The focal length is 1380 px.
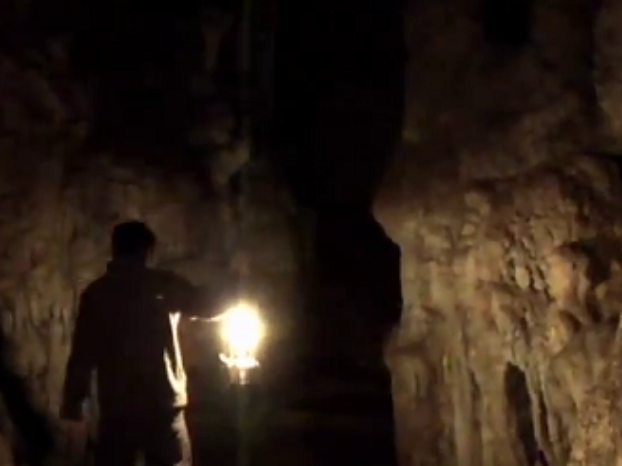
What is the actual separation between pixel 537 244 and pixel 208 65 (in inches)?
204

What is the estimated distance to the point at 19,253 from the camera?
12840mm

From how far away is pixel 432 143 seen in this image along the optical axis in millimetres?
11482

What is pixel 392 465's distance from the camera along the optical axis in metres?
14.9

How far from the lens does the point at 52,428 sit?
42.9 feet

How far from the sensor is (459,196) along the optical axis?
35.9 ft

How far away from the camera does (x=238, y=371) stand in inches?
330

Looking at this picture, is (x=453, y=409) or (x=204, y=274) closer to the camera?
(x=453, y=409)

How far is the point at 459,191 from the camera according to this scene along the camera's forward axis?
36.0 feet

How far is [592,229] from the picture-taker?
32.5ft

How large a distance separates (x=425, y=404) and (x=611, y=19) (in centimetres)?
362

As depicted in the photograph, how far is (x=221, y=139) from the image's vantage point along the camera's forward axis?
1393 centimetres

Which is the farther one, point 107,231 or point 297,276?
point 297,276

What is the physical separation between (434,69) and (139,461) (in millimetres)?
5398

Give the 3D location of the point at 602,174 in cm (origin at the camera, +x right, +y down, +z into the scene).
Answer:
(210, -42, 1002)

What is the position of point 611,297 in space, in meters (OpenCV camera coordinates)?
(2.10, 0.45, 9.63)

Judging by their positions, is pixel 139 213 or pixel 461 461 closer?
pixel 461 461

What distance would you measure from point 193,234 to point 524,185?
4.45 metres

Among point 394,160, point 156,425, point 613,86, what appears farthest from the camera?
point 394,160

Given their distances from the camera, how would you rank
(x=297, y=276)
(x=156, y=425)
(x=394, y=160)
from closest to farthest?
(x=156, y=425), (x=394, y=160), (x=297, y=276)

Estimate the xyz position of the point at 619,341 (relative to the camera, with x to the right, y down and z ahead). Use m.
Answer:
(1.94, 0.68, 8.66)

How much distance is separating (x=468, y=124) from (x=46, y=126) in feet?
13.4

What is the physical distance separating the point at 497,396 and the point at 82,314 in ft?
13.9
